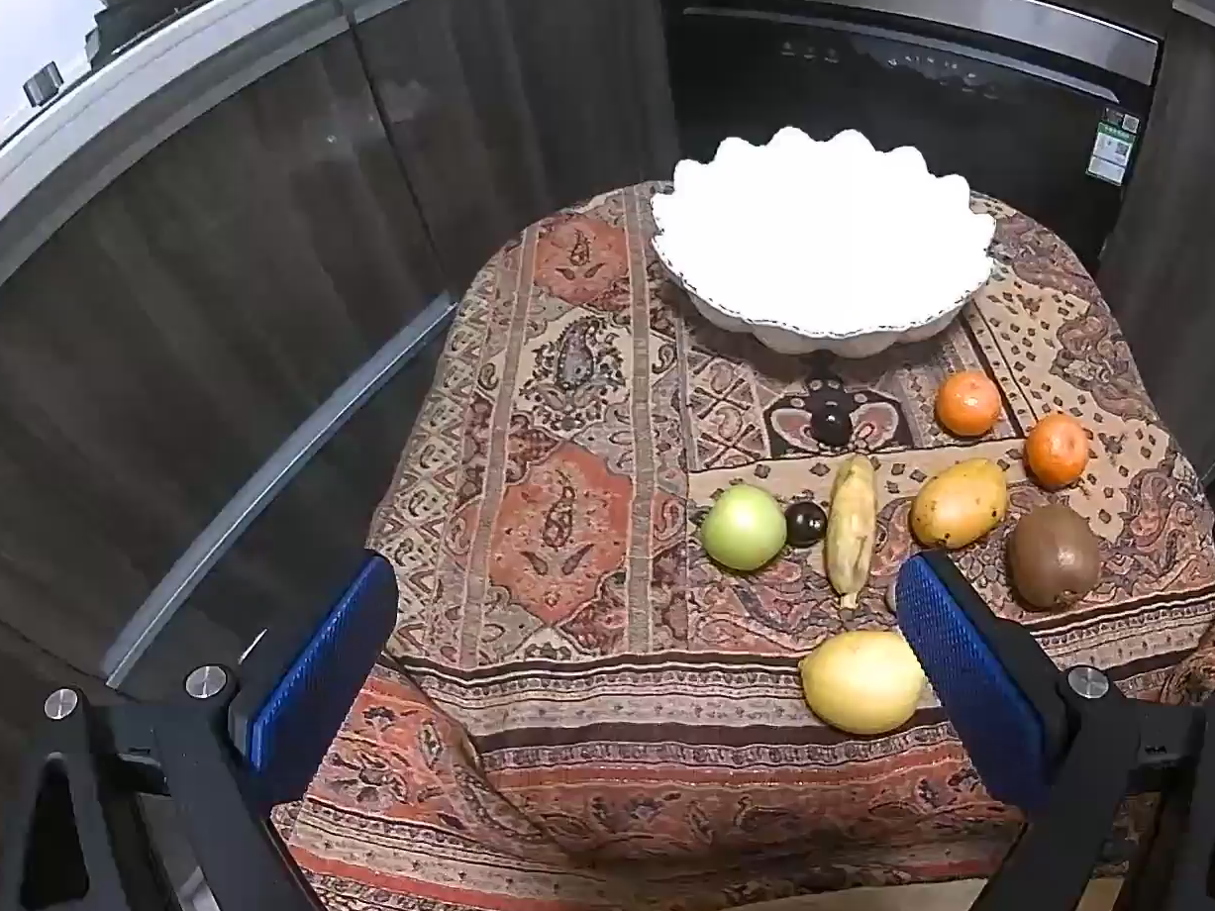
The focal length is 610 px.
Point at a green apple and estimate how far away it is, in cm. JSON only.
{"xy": [744, 528], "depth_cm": 32.6}
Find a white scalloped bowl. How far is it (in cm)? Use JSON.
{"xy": [838, 246], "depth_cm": 52.5}
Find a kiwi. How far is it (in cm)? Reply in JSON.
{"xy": [1052, 550], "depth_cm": 27.4}
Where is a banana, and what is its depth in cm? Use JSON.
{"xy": [854, 510], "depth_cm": 33.7}
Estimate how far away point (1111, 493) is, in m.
0.327
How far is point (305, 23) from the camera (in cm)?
38.4
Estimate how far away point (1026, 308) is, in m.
0.454
